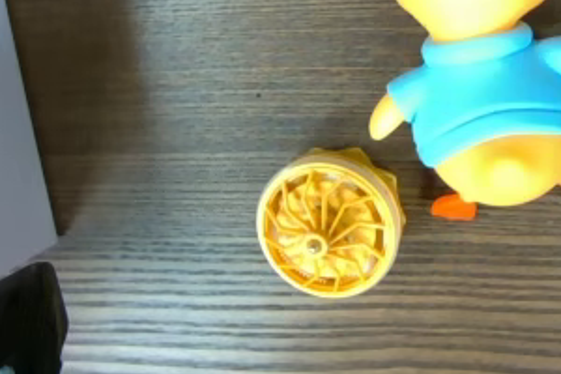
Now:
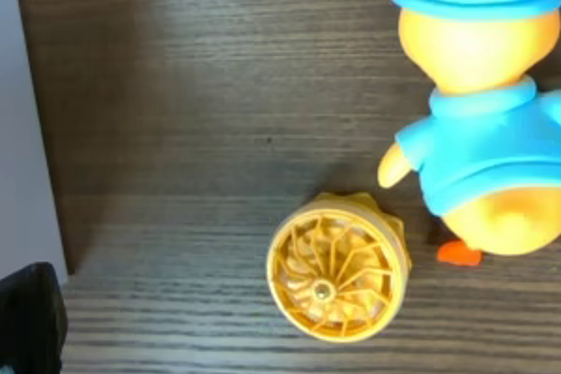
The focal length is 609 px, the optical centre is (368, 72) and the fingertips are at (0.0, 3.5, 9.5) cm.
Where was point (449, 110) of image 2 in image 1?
[441, 57]
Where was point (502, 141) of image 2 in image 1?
[496, 88]
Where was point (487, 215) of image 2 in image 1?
[481, 165]
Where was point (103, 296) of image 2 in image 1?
[94, 257]
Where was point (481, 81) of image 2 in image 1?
[474, 26]
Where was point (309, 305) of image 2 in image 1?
[301, 261]
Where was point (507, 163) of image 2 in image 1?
[502, 111]
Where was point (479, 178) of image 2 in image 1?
[473, 126]
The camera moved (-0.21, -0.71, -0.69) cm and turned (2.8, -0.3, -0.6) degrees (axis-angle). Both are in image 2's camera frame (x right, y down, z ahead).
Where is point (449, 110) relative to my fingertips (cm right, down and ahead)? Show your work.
Match in image 1: (441, 57)
Lens distortion: small
Corrected for the turn = (441, 57) rotated by (-2.8, 0.3, 0.6) degrees = (444, 88)
Disparity in y = 88 - 110 = -22 px
Pixels from centre = 88 - 72 = 16 px
Depth = (focal length × move down - pixels from centre × move ahead) / disparity = (609 × (-0.71) - 16 × (-0.69)) / (-22) = (-432.39 - (-11.04)) / (-22) = -421.35 / (-22) = 19.2 cm
Right of the camera = (x - centre x) × depth / focal length = (449 - 368) × 19.2 / 609 = 2.6 cm
Down from the camera = (y - centre y) × depth / focal length = (110 - 72) × 19.2 / 609 = 1.2 cm
From the fingertips = (right, down, depth) - fingertips = (2.6, 1.2, 19.2) - (0.0, 3.5, 9.5) = (2.6, -2.3, 9.7) cm
Would closing now pinch that exact spot? no
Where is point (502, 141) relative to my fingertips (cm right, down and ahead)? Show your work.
Match in image 1: (496, 88)
Lens distortion: small
Corrected for the turn = (496, 88) rotated by (-2.8, 0.3, 0.6) degrees = (499, 119)
Disparity in y = 119 - 141 = -22 px
Pixels from centre = 119 - 72 = 47 px
Depth = (focal length × move down - pixels from centre × move ahead) / disparity = (609 × (-0.71) - 47 × (-0.69)) / (-22) = (-432.39 - (-32.43)) / (-22) = -399.96 / (-22) = 18.2 cm
Right of the camera = (x - centre x) × depth / focal length = (502 - 368) × 18.2 / 609 = 4.0 cm
Down from the camera = (y - centre y) × depth / focal length = (141 - 72) × 18.2 / 609 = 2.1 cm
From the fingertips = (right, down, depth) - fingertips = (4.0, 2.1, 18.2) - (0.0, 3.5, 9.5) = (4.0, -1.4, 8.7) cm
Would closing now pinch that exact spot? no
